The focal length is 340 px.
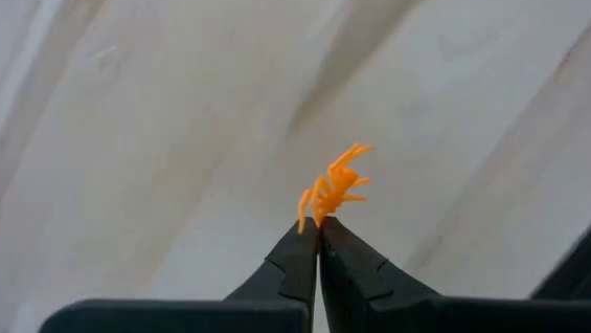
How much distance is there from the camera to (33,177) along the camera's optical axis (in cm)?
14.2

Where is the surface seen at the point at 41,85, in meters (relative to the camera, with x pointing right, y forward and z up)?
(-0.105, 0.136, 0.033)

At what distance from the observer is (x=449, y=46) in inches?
5.02

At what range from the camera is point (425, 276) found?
0.140 metres

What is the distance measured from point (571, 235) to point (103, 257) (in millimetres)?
196

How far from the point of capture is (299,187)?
13.7 centimetres

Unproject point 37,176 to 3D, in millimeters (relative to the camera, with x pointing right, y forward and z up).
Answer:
(-111, 142, -4)

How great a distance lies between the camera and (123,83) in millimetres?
135

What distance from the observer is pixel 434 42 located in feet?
0.418

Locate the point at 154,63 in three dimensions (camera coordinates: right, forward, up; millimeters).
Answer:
(-56, 133, 41)

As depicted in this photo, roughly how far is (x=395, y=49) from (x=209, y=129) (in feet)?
0.255

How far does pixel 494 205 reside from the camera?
0.135 m

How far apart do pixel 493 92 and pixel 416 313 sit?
0.113 metres

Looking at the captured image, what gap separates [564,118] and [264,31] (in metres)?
0.118

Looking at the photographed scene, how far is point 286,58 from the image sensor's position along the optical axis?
0.428 feet

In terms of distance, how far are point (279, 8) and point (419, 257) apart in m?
0.113

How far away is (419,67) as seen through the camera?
129 mm
